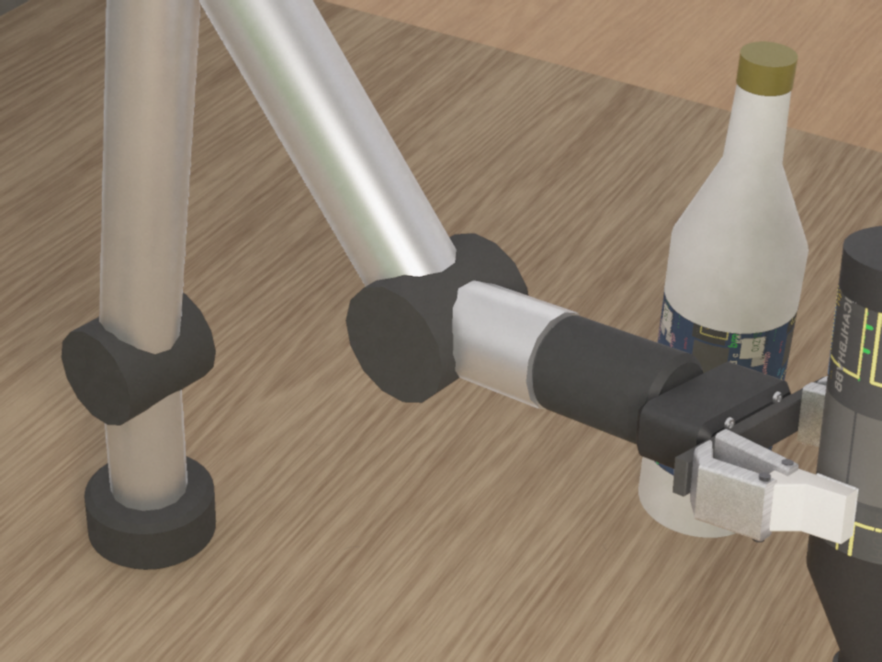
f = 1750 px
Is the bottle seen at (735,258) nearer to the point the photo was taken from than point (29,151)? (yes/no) yes
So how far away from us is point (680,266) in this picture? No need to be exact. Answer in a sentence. Judging by eye, point (680,266) is 0.97 m from the camera.
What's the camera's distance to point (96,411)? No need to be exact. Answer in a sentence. Seen from the camera, point (96,411) lies at a depth of 0.96 m.
